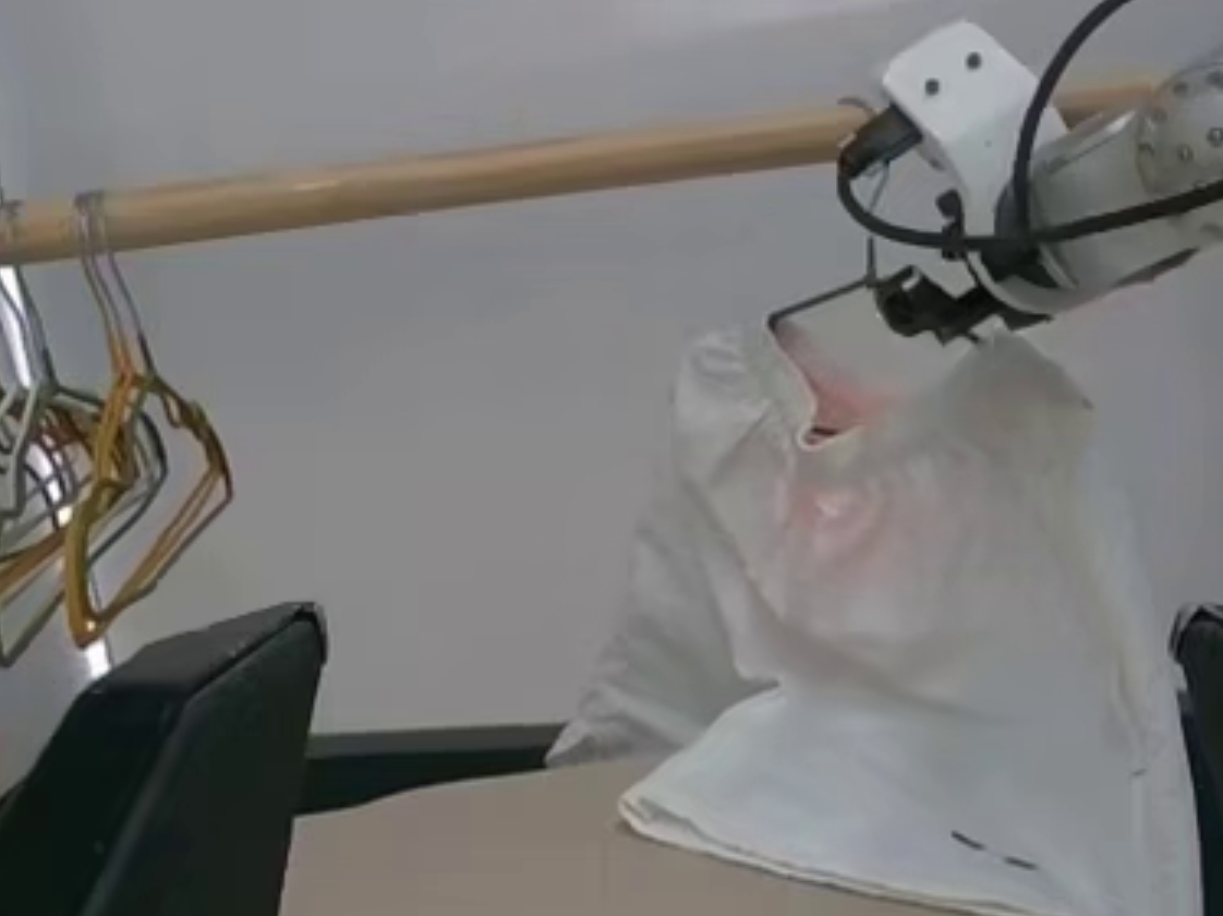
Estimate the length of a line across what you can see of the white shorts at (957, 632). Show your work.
Actual size ≈ 24.6 cm
Edge pixels: (870, 893), (1049, 362)
Apparent size = √((1049 - 870)² + (893 - 362)²) = 560 px
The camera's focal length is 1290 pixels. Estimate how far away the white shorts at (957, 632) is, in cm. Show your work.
Depth = focal length × actual size / apparent size = 1290 × 24.6 / 560 = 56.7 cm
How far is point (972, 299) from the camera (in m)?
0.522
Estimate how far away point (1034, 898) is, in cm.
50.0
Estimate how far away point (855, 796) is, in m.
0.594
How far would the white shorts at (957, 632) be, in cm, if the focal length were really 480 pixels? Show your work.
Depth = focal length × actual size / apparent size = 480 × 24.6 / 560 = 21.1 cm
